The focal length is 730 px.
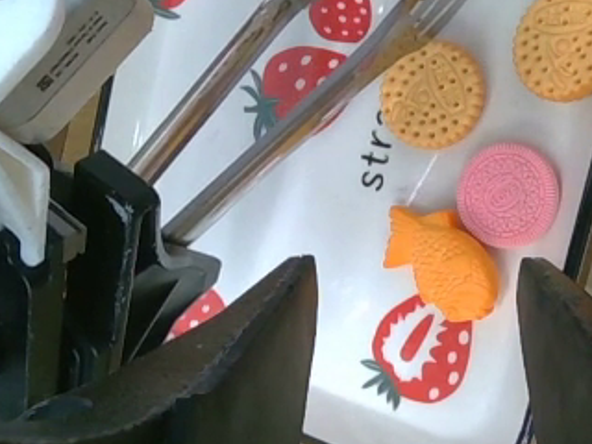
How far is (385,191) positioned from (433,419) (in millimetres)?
105

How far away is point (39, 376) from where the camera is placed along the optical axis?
204 mm

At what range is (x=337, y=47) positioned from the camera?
0.344 metres

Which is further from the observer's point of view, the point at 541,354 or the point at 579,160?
the point at 579,160

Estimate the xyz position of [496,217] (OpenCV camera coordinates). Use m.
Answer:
(0.084, -0.002, 0.294)

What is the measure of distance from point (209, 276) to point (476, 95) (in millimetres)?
131

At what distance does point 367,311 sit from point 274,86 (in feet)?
0.393

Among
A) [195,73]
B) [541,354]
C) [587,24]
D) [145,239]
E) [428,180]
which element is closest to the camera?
[541,354]

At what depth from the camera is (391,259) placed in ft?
1.049

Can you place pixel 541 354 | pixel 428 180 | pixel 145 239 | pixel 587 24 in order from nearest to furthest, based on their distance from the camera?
pixel 541 354 → pixel 145 239 → pixel 587 24 → pixel 428 180

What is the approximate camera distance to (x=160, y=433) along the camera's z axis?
73mm

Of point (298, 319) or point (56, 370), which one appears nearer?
point (298, 319)

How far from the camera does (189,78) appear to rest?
38.9 centimetres

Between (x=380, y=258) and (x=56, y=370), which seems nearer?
(x=56, y=370)

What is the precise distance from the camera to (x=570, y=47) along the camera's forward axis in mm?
268

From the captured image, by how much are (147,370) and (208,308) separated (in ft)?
0.934

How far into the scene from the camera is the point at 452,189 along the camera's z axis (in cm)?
31.3

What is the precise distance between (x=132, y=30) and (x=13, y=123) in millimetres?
31

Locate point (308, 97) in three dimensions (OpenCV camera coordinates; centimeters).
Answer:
(0.6, -5.8, 34.0)

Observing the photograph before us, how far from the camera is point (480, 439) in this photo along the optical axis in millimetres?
303

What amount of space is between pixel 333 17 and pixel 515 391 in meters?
0.191

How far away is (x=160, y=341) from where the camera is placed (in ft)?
0.893

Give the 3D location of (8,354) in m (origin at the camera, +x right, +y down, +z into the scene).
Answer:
(-0.072, 0.034, 0.198)
